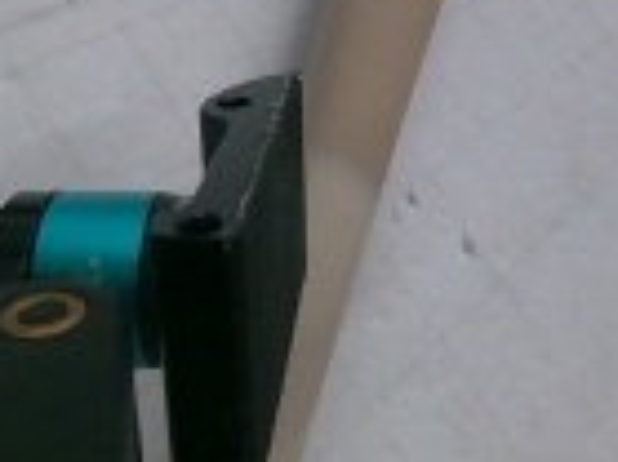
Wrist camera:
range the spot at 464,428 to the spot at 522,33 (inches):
3.6
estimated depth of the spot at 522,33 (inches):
8.2
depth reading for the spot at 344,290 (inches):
6.1
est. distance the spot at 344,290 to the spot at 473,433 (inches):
1.3
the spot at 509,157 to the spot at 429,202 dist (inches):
1.0
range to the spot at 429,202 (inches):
7.0
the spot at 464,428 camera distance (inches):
6.5
